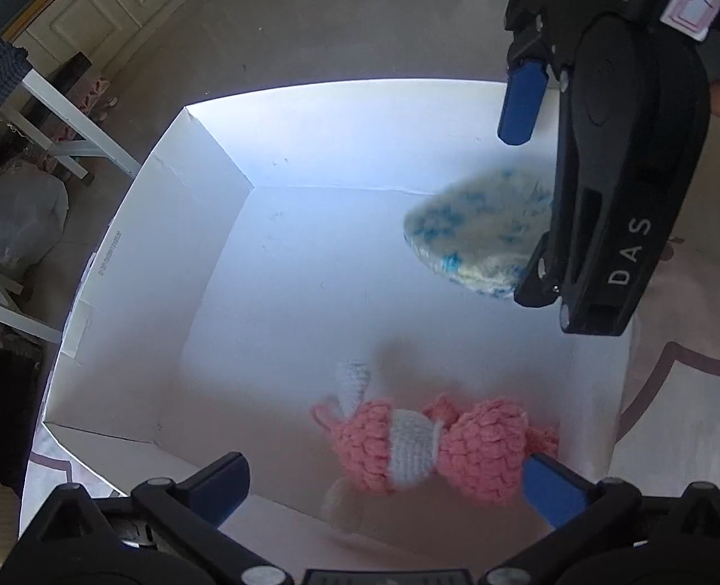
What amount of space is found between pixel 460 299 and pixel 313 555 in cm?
18.3

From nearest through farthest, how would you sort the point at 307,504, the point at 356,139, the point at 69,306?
the point at 307,504 < the point at 356,139 < the point at 69,306

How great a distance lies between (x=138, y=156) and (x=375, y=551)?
3.064 ft

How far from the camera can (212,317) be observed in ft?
1.097

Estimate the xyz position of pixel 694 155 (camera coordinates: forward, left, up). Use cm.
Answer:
(7.9, -8.6, 4.1)

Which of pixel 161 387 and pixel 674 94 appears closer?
pixel 674 94

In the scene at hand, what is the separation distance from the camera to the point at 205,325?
1.093ft

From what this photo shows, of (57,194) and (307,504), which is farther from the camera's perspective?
(57,194)

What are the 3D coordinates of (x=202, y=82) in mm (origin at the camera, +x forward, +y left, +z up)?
(871, 381, 523)

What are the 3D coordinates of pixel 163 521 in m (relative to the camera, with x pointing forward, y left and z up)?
(0.070, 0.042, -0.046)

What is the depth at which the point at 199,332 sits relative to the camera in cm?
33.2

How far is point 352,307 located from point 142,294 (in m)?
0.161

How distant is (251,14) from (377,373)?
1.183 meters

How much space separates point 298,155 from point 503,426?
0.252m

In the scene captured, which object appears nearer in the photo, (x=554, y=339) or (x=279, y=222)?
(x=554, y=339)

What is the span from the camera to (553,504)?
100 mm

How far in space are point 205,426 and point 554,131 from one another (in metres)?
0.315

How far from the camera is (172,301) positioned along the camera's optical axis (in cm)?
31.7

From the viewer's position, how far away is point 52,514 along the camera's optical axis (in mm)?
64

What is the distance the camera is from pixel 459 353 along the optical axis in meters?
0.257

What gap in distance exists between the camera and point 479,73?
604 mm

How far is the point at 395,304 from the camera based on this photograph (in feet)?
0.942

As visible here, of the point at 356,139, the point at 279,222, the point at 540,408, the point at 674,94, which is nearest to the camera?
the point at 674,94
